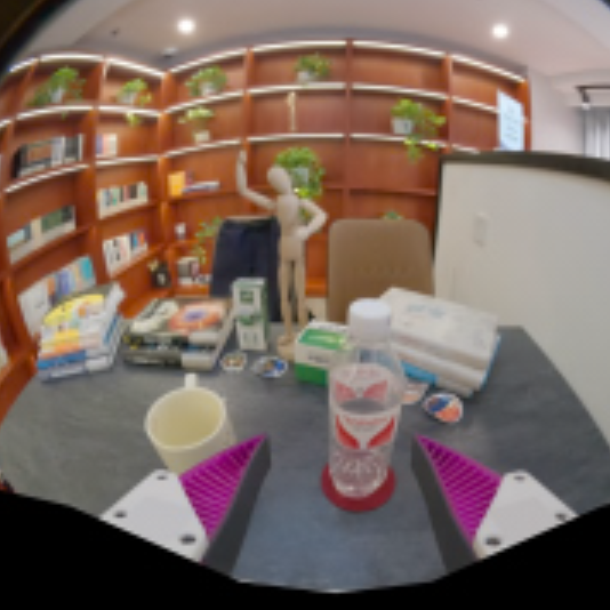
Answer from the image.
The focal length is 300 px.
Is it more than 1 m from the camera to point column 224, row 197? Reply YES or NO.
YES
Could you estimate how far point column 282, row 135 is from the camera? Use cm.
204.4
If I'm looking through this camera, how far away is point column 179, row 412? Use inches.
12.0
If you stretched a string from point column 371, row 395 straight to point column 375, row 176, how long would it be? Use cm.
230.4
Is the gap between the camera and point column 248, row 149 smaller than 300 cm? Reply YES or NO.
YES
